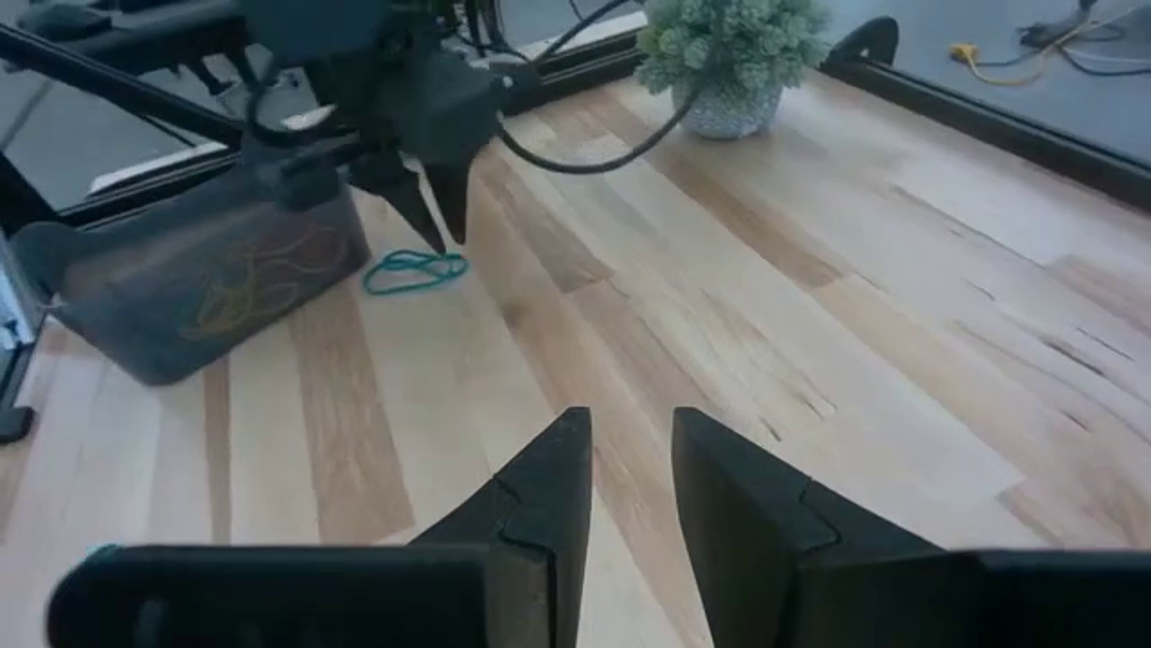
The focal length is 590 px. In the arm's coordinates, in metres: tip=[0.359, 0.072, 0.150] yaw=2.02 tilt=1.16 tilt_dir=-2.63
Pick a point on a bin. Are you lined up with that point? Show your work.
Bin: at (126, 306)
Where the gripper would land, going straight down: below the image
Offset right in the image ≈ -0.293 m
Offset up in the image ≈ 0.186 m
Image right, in the arm's axes = (cos(yaw), sin(yaw)) = (cos(2.02), sin(2.02)) = (-0.434, 0.901)
Image up, in the arm's axes = (-sin(yaw), cos(yaw)) = (-0.901, -0.434)
Move = offset right × image right + offset up × image up = -0.293 × (-0.434, 0.901) + 0.186 × (-0.901, -0.434) = (-0.040, -0.345) m
Target = tip + move = (0.359, 0.072) + (-0.040, -0.345) = (0.319, -0.273) m
Length of the move = √((-0.040)² + (-0.345)²) = 0.347 m
Lined up (within 0.02 m)? 0.347 ≥ 0.02, so no
